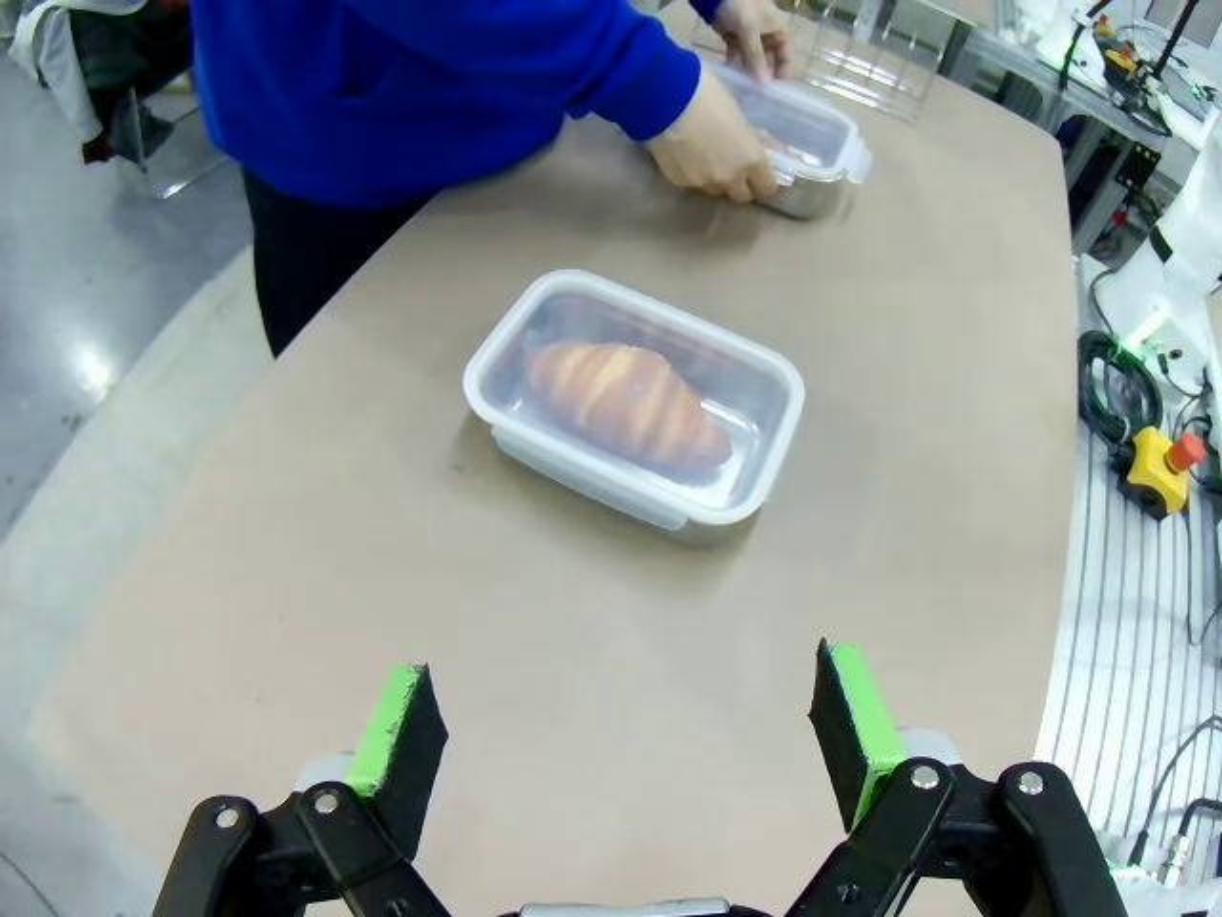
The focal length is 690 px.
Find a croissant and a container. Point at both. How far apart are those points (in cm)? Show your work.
Croissant: at (617, 392), depth ≈ 43.0 cm
Container: at (745, 386), depth ≈ 44.6 cm
Difference across the image ≈ 8.4 cm
Depth difference = 44.6 - 43.0 = 1.6 cm
Distance = √(difference across the image² + depth difference²) = √(8.4² + 1.6²) = 8.6 cm
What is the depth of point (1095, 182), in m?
1.74
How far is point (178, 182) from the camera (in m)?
1.80
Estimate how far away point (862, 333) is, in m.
0.53
